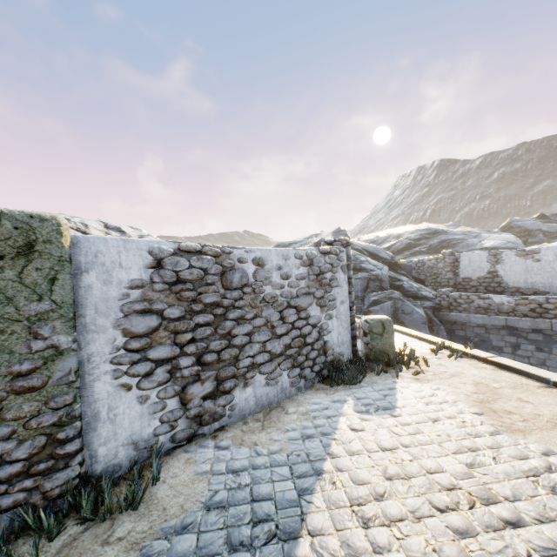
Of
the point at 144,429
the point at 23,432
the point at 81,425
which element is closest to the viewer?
the point at 23,432

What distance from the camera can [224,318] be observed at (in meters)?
4.58

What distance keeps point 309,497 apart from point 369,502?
61 cm

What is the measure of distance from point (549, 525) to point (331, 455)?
2.07 m

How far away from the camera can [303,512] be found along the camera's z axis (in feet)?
9.11

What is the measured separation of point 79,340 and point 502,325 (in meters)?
15.1

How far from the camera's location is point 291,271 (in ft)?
18.6

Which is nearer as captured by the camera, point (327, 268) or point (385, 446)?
point (385, 446)

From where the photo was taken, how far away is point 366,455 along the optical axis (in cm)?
357

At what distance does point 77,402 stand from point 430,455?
4.28m

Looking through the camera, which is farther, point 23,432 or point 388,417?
point 388,417

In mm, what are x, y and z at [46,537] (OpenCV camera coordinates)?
(-2228, 2488, 2676)

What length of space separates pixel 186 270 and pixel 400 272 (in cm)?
1556

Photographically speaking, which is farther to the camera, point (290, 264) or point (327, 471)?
point (290, 264)

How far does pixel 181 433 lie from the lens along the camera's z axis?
4.03 meters

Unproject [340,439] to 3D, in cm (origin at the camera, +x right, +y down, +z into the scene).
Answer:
(89, 229, 396)

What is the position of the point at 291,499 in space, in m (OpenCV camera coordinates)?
(0.13, 2.34, 2.94)

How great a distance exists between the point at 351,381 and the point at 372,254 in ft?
42.9

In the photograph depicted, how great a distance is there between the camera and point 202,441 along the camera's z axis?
4117 millimetres

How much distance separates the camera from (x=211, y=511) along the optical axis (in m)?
2.86

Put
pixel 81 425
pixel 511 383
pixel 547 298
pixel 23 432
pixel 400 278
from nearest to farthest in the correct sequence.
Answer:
pixel 23 432, pixel 81 425, pixel 511 383, pixel 547 298, pixel 400 278

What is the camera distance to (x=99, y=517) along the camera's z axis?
9.42 ft

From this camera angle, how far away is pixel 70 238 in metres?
3.28
